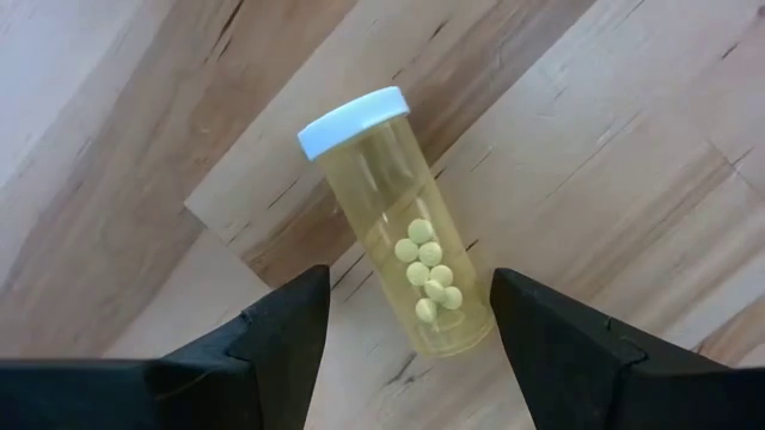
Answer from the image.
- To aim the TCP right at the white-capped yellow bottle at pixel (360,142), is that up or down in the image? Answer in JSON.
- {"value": "up"}
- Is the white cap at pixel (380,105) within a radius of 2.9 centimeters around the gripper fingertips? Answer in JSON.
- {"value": false}
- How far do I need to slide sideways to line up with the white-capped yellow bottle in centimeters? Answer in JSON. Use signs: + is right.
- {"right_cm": -1.6}
